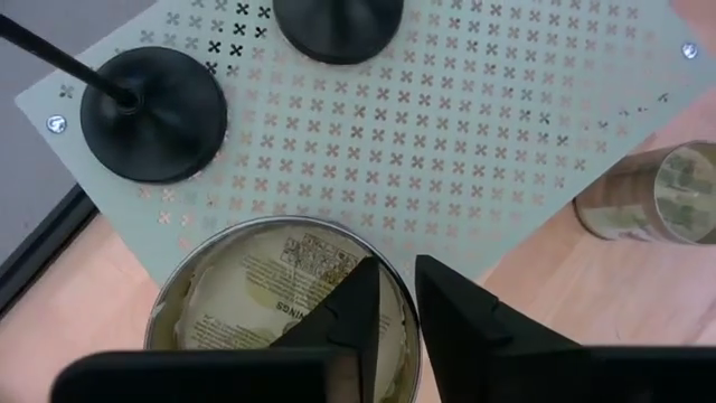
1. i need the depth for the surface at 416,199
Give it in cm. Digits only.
19.2
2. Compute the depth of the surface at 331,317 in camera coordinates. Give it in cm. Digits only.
6.8
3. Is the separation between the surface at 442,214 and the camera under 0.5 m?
yes
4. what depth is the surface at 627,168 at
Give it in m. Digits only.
0.290
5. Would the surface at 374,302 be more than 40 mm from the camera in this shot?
yes
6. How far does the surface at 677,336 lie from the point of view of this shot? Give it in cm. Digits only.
34.3
